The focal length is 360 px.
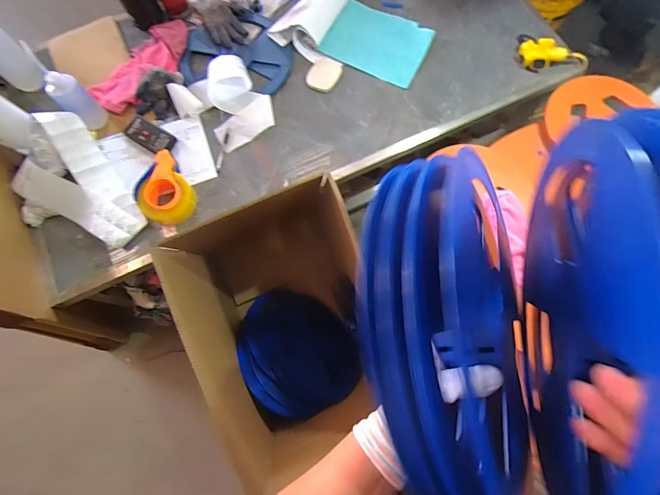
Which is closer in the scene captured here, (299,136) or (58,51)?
(299,136)

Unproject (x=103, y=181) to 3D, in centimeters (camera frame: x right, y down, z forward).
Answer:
(-59.9, -17.4, 94.3)

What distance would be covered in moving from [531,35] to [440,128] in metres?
0.427

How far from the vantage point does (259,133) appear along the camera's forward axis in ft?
3.264

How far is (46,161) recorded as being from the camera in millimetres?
930

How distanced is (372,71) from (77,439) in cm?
156.4

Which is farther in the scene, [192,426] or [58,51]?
[192,426]

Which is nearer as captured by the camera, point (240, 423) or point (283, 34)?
point (240, 423)

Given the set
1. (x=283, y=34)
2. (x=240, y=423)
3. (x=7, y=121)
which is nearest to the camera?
(x=240, y=423)

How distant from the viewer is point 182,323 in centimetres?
69.6

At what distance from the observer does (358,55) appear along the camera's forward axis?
1.029m

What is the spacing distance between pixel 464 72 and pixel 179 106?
0.815m

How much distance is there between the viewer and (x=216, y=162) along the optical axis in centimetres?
95.3

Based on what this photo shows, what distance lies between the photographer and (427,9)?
3.524ft

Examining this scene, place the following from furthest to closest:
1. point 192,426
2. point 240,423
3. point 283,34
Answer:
point 192,426 → point 283,34 → point 240,423

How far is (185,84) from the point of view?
103.1 cm

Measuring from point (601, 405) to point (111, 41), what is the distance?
1437 millimetres

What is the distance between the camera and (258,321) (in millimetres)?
1058

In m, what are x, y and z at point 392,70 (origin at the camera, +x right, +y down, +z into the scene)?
(0.177, -0.501, 1.014)

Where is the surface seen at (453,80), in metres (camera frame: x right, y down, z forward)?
(0.355, -0.479, 1.027)

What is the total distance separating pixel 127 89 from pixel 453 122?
93.0cm

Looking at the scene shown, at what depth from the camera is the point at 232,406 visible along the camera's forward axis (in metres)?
0.770

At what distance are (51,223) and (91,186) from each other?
0.163 meters
